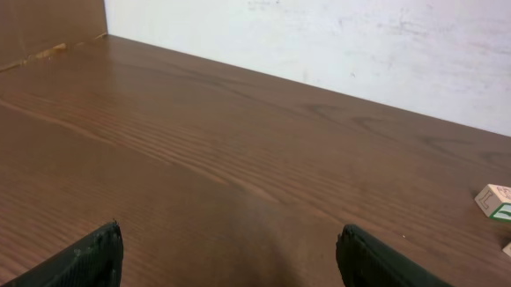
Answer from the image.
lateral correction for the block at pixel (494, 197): right
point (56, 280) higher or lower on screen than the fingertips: lower
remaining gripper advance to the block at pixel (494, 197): 200 millimetres
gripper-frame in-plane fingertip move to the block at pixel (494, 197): right: 313 millimetres, then down: 139 millimetres
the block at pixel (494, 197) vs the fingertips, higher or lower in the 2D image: higher
